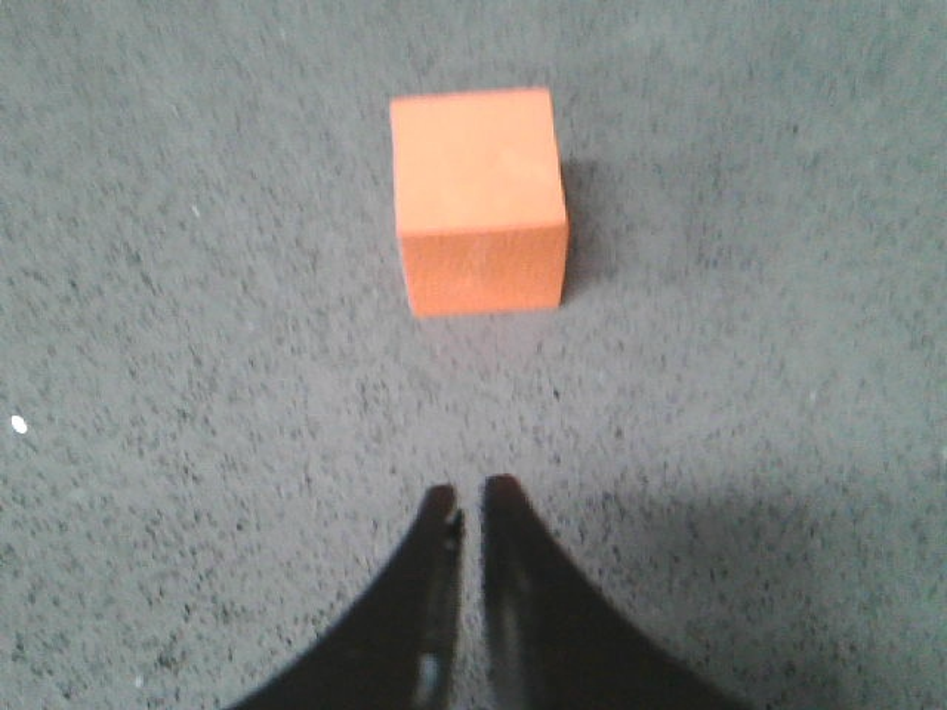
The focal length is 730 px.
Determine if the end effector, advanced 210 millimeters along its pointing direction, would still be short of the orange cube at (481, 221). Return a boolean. false
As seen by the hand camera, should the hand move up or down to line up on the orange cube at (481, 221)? Head up to aim at the orange cube at (481, 221).
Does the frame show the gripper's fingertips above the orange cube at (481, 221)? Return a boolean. False.
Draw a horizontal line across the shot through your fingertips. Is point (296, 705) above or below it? Point (296, 705) appears below the fingertips in the shot.
